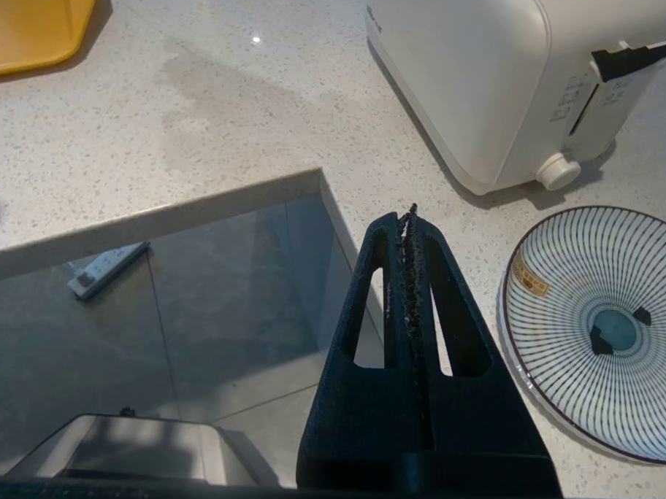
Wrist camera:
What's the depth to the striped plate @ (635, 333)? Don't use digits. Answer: Thirty-five centimetres
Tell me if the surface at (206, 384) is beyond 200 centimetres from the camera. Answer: No
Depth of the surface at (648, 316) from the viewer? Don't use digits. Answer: Thirty-six centimetres
